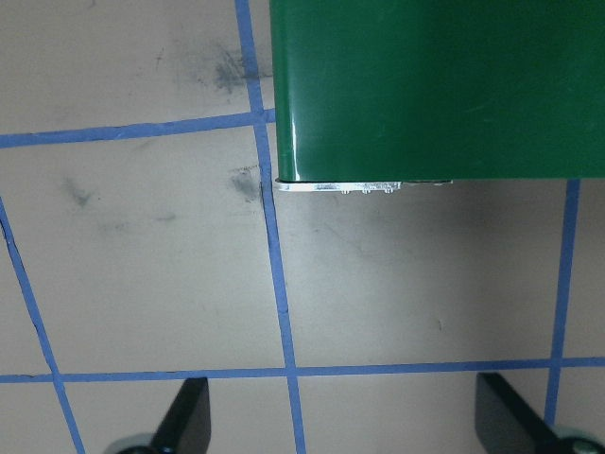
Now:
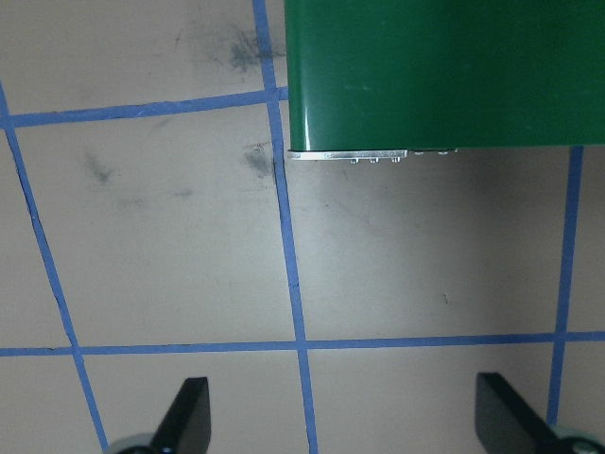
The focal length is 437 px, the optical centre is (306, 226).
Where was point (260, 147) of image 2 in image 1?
[247, 170]
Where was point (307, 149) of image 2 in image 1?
[296, 180]
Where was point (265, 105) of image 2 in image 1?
[251, 128]
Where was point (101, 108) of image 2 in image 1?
[79, 129]
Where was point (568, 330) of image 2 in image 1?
[564, 356]
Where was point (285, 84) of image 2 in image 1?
[272, 107]
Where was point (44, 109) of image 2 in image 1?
[19, 130]
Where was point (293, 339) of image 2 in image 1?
[283, 365]
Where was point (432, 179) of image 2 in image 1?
[426, 204]
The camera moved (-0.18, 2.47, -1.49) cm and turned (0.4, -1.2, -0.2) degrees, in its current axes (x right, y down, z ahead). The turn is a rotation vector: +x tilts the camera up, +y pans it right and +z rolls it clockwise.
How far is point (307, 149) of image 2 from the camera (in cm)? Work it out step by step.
In image 1: (296, 180)
Lens distortion: small
Corrected for the turn = (296, 180) rotated by (-0.4, 1.2, 0.2) degrees = (305, 183)
Shift in y = 183 − 149 = 34 px
Pixels from centre = 183 − 226 = -43 px
Depth = (focal length × move down − pixels from centre × move ahead) ÷ shift = (437 × 2.47 − (-43) × (-1.49)) ÷ 34 = (1079.39 − 64.07) ÷ 34 = 1015.32 ÷ 34 = 29.9 cm
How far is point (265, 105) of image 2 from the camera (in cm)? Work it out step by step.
In image 1: (251, 128)
Lens distortion: small
Corrected for the turn = (251, 128) rotated by (-0.4, 1.2, 0.2) degrees = (261, 131)
Shift in y = 131 − 105 = 26 px
Pixels from centre = 131 − 226 = -95 px
Depth = (focal length × move down − pixels from centre × move ahead) ÷ shift = (437 × 2.47 − (-95) × (-1.49)) ÷ 26 = (1079.39 − 141.55) ÷ 26 = 937.84 ÷ 26 = 36.1 cm
